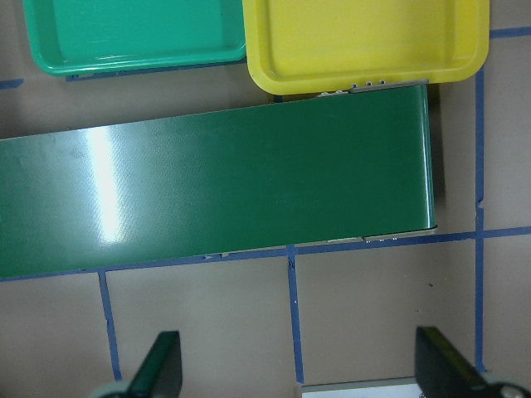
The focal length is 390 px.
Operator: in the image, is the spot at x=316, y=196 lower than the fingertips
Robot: no
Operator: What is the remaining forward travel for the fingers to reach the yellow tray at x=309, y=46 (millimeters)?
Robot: 314
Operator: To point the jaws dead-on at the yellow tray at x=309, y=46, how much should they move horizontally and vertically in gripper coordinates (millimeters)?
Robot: right: 36, then up: 203
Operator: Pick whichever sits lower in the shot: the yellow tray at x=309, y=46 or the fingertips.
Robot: the fingertips
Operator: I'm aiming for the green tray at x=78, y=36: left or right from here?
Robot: left
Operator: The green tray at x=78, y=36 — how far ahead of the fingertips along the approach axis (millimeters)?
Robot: 313
